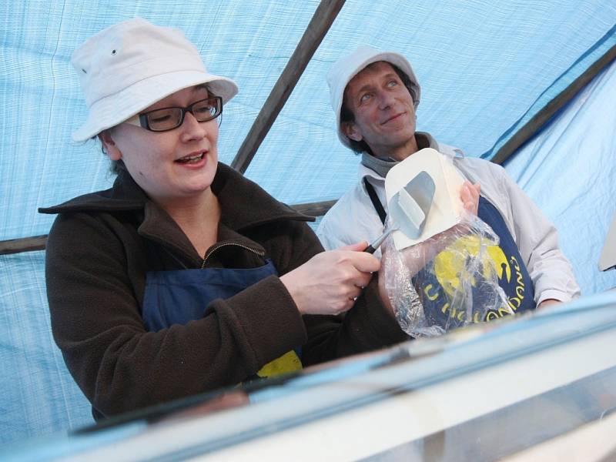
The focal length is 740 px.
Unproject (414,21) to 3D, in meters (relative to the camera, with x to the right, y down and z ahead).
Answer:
(0.43, -0.85, 2.98)

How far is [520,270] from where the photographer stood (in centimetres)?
205

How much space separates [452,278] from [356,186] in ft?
3.95

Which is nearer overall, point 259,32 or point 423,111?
point 259,32

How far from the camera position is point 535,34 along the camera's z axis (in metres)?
3.33

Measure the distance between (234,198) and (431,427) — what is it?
110cm

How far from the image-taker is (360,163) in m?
2.56

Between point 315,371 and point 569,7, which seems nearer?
point 315,371

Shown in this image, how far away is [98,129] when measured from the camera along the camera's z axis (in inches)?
54.6

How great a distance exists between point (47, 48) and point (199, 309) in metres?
1.32

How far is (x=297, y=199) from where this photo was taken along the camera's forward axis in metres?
3.54

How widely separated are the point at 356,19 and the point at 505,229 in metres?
1.13

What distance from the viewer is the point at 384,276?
4.27ft

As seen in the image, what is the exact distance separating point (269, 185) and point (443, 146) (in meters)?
1.02

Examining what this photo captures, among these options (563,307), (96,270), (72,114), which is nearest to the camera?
(563,307)

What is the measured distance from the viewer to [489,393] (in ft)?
1.81

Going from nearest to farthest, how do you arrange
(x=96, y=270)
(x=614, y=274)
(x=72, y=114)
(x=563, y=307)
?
(x=563, y=307), (x=96, y=270), (x=72, y=114), (x=614, y=274)

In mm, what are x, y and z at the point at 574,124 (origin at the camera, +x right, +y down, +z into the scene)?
(1278, -512, 3541)

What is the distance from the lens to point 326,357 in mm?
1442

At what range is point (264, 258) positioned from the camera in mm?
1521

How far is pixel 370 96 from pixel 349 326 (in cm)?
139

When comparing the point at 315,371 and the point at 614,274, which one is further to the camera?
the point at 614,274

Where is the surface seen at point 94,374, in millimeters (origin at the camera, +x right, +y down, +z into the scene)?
(-356, 239, 1228)
